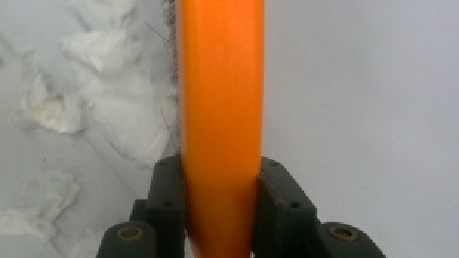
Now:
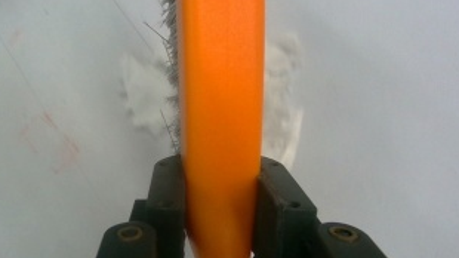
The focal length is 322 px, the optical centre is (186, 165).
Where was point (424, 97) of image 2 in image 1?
[323, 58]
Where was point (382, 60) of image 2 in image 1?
[273, 15]
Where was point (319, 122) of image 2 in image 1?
hidden
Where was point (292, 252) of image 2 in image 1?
on the gripper
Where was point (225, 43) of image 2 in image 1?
moved
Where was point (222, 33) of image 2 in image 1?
moved
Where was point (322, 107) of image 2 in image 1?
hidden
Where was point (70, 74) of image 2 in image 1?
out of view
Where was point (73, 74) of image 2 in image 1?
out of view
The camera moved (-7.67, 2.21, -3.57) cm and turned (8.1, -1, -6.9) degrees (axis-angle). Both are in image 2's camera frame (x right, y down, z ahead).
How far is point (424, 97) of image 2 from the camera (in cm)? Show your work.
Match in image 1: (323, 58)
Lens distortion: small
With the camera's turn undone = (323, 58) rotated by (-8.1, 1, 6.9) degrees = (334, 123)
Disparity in x = 334 - 424 = -90 px
Pixels from centre = 334 - 186 = 148 px
Depth = (focal length · move right - pixels from centre · move ahead) / disparity = (322 · (-7.67) - 148 · (-3.57)) / (-90) = (-2469.74 - (-528.36)) / (-90) = -1941.38 / (-90) = 21.6 cm
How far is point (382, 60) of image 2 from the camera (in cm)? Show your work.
Match in image 1: (273, 15)
Lens distortion: small
With the camera's turn undone = (273, 15) rotated by (-8.1, 1, 6.9) degrees = (288, 78)
Disparity in x = 288 - 382 = -94 px
Pixels from centre = 288 - 186 = 102 px
Depth = (focal length · move right - pixels from centre · move ahead) / disparity = (322 · (-7.67) - 102 · (-3.57)) / (-94) = (-2469.74 - (-364.14)) / (-94) = -2105.6 / (-94) = 22.4 cm
